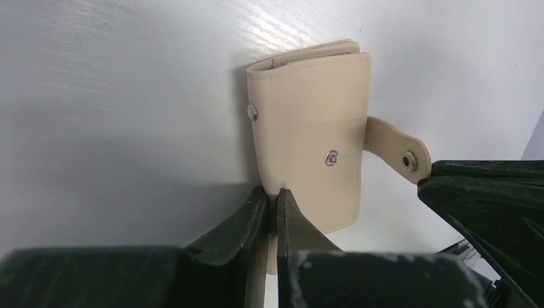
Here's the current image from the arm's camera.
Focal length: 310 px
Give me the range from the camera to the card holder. 14.6 centimetres, roughly.
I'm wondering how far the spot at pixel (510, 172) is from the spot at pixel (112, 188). They're about 15.2 centimetres apart.
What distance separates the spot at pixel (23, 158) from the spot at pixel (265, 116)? About 7.9 centimetres.
